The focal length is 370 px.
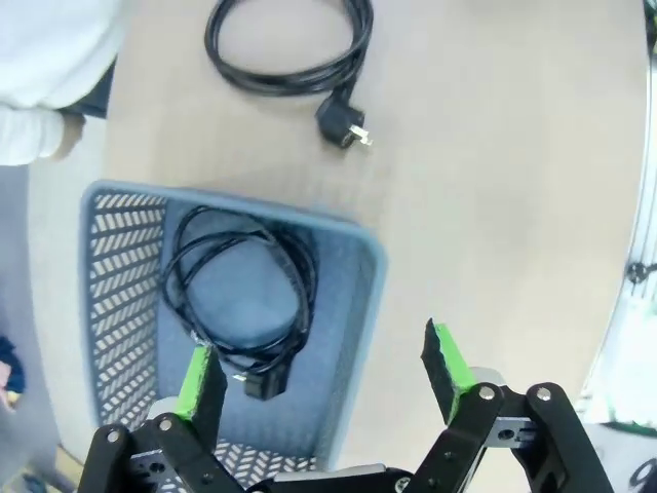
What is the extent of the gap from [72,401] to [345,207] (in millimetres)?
2036

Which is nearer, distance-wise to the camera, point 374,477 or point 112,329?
point 374,477

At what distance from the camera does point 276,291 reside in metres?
0.362

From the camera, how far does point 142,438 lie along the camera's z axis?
0.089 meters

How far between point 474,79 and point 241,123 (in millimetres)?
225

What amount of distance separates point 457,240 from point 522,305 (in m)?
0.101

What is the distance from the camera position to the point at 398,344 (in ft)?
1.200

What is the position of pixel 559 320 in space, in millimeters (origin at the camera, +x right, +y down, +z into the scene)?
(248, 75, 346)

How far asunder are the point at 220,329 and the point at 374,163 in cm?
22.8

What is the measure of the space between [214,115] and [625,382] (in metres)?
0.736

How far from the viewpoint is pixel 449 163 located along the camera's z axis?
0.326m

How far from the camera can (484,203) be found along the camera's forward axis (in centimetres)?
33.1

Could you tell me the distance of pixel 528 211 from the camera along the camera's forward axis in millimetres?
328

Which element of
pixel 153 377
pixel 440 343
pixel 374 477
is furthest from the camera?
pixel 153 377

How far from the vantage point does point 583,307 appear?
0.341m

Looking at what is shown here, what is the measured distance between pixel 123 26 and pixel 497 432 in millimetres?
473

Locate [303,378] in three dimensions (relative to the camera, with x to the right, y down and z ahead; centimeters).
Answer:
(-2.9, 13.4, 38.0)

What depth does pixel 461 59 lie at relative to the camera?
0.304 meters

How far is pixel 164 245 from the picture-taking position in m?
0.360

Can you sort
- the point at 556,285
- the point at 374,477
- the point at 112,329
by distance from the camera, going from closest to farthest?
the point at 374,477 → the point at 112,329 → the point at 556,285

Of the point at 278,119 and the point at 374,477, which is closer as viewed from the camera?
the point at 374,477

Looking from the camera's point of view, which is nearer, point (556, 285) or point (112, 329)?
point (112, 329)

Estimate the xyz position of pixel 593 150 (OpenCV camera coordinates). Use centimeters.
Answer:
(27.2, -10.5, 30.7)
